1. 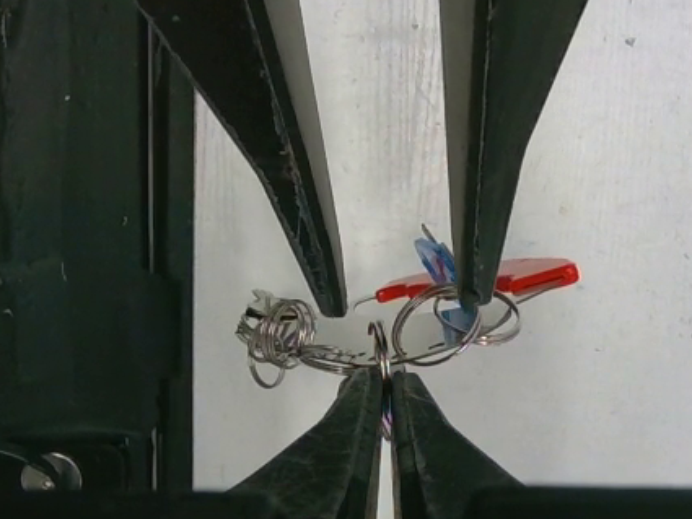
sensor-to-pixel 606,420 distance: 14 inches
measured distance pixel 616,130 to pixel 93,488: 13 inches
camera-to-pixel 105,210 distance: 13 inches
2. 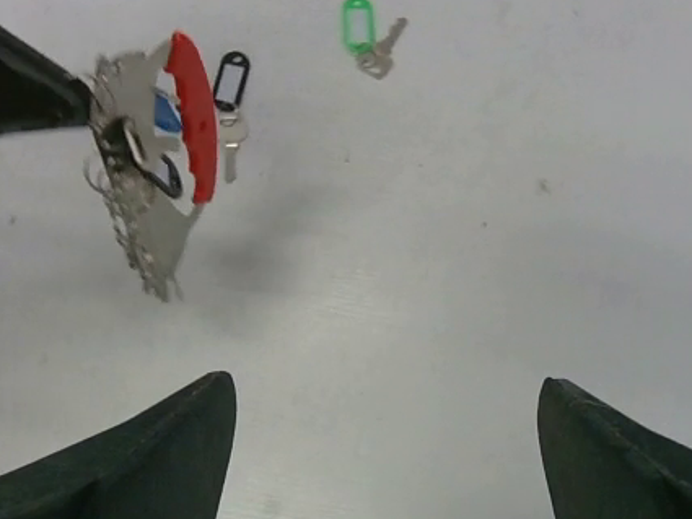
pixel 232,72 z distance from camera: 20 inches
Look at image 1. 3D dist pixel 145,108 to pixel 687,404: 13 inches
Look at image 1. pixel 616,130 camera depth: 13 inches
